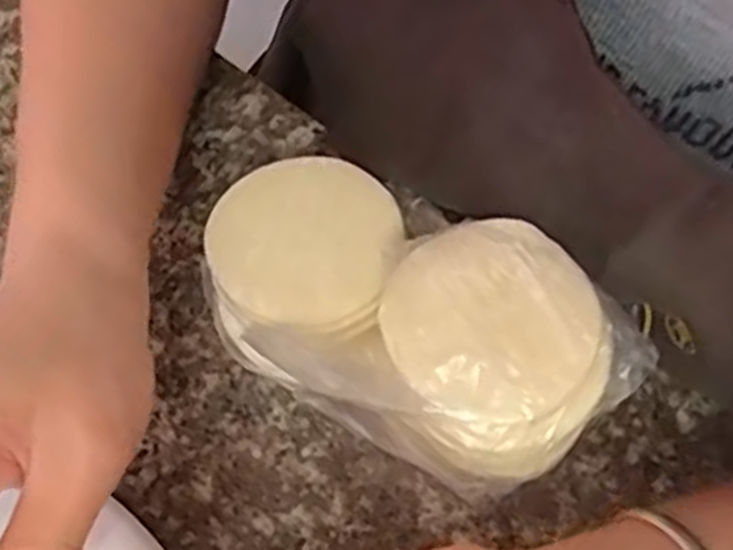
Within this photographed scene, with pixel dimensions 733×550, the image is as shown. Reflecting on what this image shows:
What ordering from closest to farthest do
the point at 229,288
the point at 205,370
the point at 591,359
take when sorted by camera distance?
the point at 591,359
the point at 229,288
the point at 205,370

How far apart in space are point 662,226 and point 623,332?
48 millimetres

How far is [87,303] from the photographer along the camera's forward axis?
0.242m

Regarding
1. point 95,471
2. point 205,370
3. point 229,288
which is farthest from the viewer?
point 205,370

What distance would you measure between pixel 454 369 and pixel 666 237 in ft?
0.224

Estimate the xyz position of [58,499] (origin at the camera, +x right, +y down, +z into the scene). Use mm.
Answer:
(-74, 54, 217)

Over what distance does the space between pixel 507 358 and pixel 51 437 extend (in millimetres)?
127

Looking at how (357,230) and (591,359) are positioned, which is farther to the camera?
(357,230)

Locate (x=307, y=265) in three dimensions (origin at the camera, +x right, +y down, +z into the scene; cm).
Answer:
(-2.0, -0.3, 31.4)

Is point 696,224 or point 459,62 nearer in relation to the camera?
point 696,224

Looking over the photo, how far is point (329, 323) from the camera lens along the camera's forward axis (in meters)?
0.307

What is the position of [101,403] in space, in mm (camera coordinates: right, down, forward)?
(-67, 33, 230)

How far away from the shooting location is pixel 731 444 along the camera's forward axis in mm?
334

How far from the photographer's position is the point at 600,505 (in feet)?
1.074

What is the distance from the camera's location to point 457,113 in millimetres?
292

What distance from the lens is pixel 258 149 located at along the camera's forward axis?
0.376 metres

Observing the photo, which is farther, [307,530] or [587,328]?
[307,530]

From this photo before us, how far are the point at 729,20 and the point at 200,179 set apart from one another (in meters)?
0.213

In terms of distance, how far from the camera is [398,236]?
0.319 meters

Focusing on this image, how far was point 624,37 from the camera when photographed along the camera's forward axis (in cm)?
25.0

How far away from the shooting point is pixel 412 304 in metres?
0.274

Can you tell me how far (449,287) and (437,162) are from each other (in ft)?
0.177

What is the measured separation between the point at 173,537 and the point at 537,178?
0.572ft
